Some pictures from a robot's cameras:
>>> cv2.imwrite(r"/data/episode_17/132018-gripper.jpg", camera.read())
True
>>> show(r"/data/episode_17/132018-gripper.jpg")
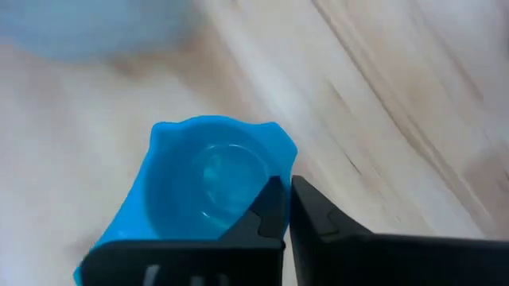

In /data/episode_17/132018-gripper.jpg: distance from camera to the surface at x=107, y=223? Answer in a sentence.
That's 0.173 meters.
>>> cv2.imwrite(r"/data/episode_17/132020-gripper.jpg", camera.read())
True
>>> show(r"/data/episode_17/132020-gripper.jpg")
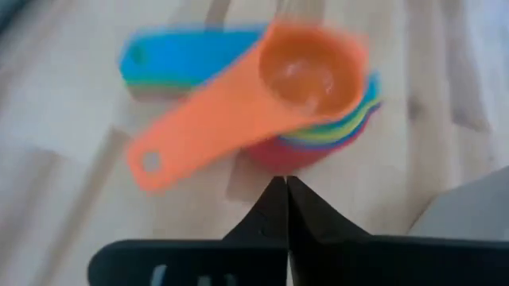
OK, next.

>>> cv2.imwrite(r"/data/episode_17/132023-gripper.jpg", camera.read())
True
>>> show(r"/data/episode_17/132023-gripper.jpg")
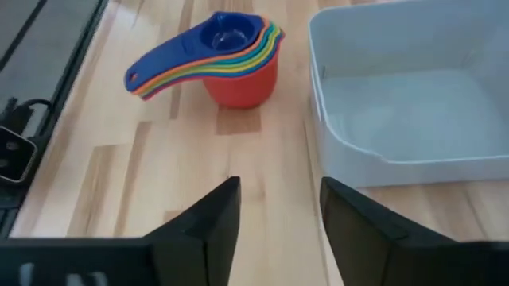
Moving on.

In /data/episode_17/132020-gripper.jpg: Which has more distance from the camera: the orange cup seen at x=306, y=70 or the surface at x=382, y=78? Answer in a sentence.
The surface at x=382, y=78 is more distant.
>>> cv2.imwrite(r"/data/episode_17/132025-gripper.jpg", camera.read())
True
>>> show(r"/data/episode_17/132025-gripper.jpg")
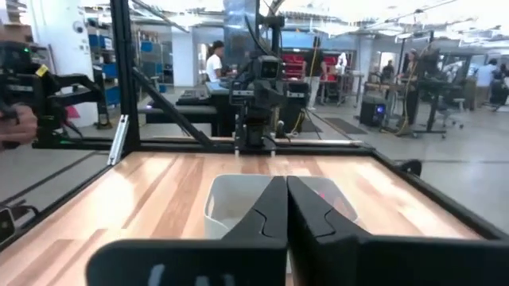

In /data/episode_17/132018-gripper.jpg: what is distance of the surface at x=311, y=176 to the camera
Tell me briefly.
Estimated at 0.184 meters.
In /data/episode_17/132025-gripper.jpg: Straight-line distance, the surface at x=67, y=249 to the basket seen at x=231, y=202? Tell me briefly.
Estimated: 0.240 meters.
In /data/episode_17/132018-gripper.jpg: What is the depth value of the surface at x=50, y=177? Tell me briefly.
About 0.174 meters.
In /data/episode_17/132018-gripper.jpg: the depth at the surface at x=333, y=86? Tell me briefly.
Close to 0.193 meters.
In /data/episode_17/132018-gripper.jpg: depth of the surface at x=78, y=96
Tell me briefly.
0.181 meters from the camera.
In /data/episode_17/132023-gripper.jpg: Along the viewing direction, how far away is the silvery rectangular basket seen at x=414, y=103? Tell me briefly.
Looks like 0.259 meters.
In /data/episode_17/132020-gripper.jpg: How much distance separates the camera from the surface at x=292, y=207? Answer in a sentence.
That's 0.080 meters.
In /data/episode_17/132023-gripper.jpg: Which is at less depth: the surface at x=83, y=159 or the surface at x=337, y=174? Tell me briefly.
Looks like the surface at x=337, y=174.
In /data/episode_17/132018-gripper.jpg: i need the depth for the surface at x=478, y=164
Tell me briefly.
0.193 meters, roughly.
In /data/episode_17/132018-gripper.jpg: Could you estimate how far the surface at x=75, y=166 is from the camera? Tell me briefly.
Estimated at 0.176 meters.
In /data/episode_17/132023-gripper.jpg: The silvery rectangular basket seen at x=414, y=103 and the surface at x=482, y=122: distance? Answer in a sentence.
The distance is about 0.060 meters.
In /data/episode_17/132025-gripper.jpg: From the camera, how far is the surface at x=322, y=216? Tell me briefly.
Maybe 0.070 meters.
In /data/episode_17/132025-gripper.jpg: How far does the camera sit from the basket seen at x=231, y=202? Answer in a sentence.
I'd estimate 0.444 meters.
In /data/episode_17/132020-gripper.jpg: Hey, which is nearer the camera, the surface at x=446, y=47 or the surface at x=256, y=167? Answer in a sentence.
The surface at x=256, y=167 is in front.
